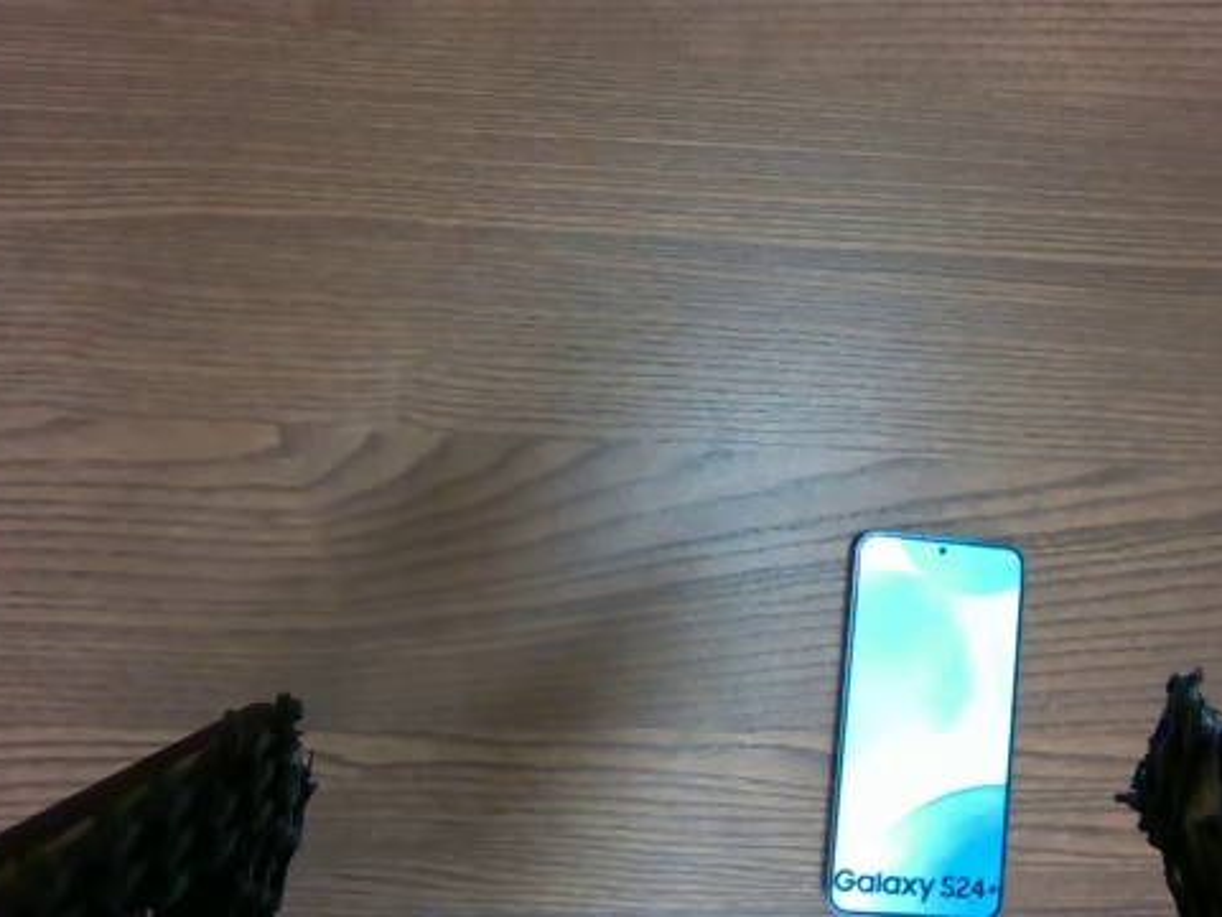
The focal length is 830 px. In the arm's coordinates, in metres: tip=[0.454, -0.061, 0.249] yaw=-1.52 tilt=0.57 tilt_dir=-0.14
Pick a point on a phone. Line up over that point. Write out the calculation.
Phone: at (933, 645)
Where the gripper would land: (622, 603)
Offset right in the picture ≈ 0.131 m
Offset up in the picture ≈ -0.018 m
Picture right, in the arm's axes = (cos(yaw), sin(yaw)) = (cos(-1.52), sin(-1.52)) = (0.051, -0.999)
Picture up, in the arm's axes = (-sin(yaw), cos(yaw)) = (0.999, 0.051)
Move = offset right × picture right + offset up × picture up = 0.131 × (0.051, -0.999) + (-0.018) × (0.999, 0.051) = (-0.011, -0.132) m
Target = tip + move = (0.454, -0.061) + (-0.011, -0.132) = (0.443, -0.193) m
Length of the move = √((-0.011)² + (-0.132)²) = 0.132 m
Lined up to begin with (within 0.02 m)? 0.132 ≥ 0.02, so no
